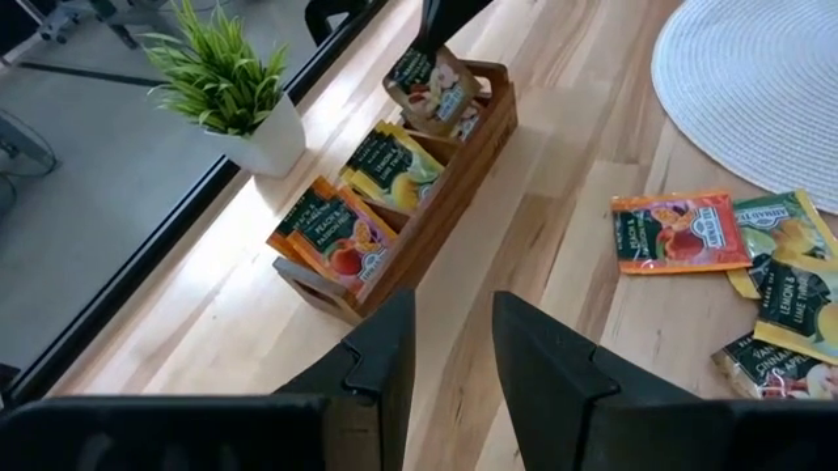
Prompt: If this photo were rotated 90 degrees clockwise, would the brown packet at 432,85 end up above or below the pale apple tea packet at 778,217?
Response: Above

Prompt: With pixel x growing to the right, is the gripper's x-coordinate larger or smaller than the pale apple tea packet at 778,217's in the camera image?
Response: Smaller

